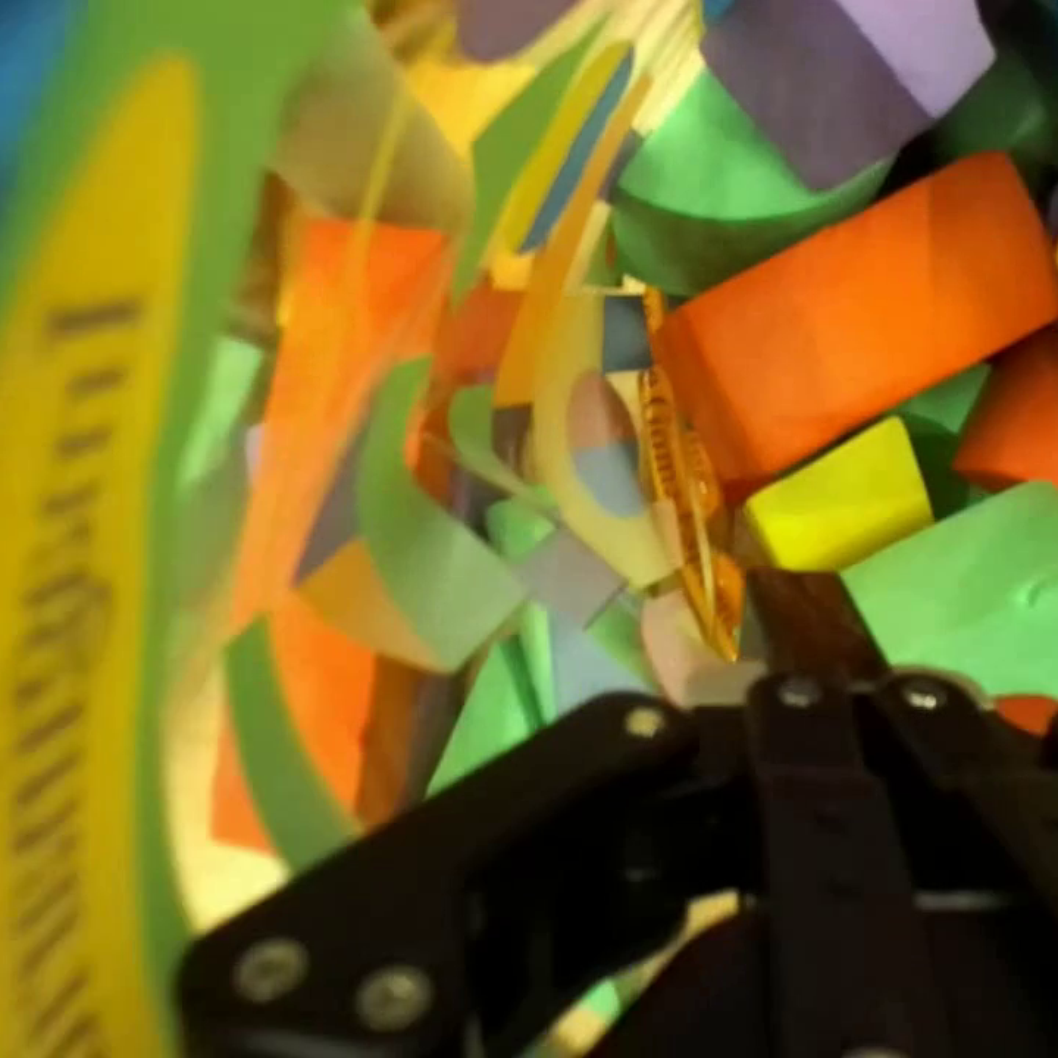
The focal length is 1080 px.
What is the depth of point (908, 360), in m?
0.213
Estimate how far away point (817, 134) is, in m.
0.197
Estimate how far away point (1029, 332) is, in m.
0.216
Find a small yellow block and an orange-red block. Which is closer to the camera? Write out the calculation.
Small yellow block: at (850, 504), depth: about 23.7 cm
Orange-red block: at (922, 284), depth: about 21.4 cm
Compare the depths: 21.4 < 23.7
Answer: orange-red block
